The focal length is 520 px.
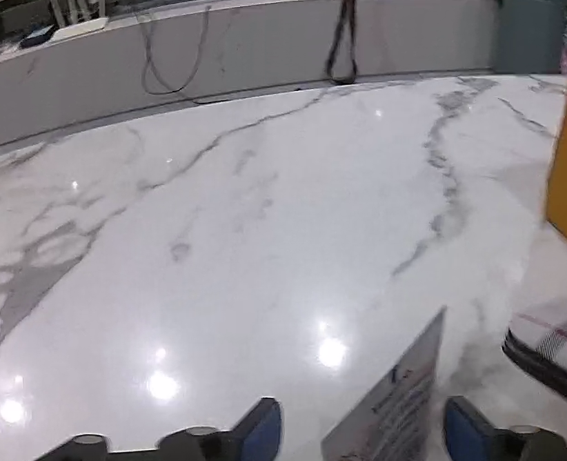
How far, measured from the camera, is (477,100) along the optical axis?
1.795ft

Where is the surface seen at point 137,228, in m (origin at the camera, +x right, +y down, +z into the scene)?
(-0.114, -0.004, 0.391)

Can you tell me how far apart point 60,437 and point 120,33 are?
1.544 meters

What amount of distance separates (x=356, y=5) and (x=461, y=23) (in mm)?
399

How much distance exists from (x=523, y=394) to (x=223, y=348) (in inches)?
6.54

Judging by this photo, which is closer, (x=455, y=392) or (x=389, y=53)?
(x=455, y=392)

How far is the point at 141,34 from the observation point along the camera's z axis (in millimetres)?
1545

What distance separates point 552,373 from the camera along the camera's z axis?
157mm

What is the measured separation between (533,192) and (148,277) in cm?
30.6

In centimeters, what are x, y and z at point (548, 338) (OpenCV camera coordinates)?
(9.5, 3.8, 16.5)

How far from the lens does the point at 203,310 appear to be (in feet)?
1.023

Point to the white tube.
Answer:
[394,433]

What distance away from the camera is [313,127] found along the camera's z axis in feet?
1.664

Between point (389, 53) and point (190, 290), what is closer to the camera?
point (190, 290)

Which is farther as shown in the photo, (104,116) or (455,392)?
(104,116)

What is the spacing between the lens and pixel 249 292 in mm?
320

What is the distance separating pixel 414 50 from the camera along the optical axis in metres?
1.731

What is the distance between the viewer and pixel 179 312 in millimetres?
311
